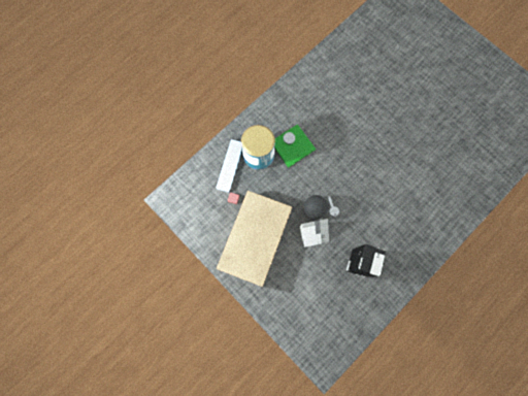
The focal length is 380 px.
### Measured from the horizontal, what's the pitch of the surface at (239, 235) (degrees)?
0

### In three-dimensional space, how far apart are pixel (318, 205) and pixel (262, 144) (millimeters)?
185

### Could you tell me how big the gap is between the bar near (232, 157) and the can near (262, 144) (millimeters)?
8

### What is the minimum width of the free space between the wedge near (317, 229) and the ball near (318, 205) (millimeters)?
7

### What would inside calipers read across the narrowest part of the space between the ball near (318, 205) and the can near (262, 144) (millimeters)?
125

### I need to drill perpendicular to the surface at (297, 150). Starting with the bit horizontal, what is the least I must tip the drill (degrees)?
89

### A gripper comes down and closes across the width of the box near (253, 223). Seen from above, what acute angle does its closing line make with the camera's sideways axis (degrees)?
22

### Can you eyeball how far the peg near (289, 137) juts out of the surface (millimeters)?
10

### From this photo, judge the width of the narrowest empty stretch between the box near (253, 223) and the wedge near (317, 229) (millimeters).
34

